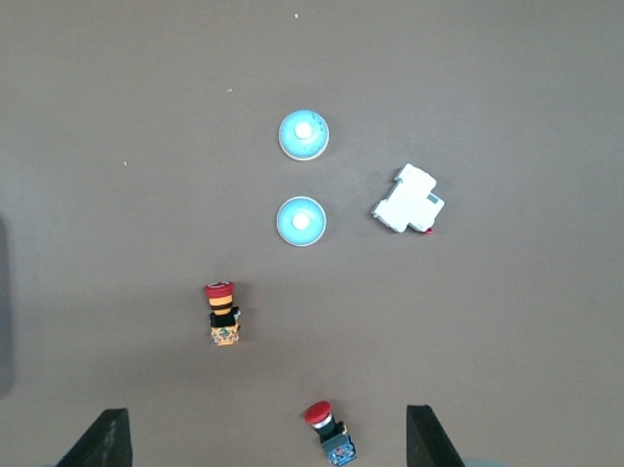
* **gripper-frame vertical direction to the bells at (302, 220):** up
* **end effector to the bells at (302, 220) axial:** 42.8 cm
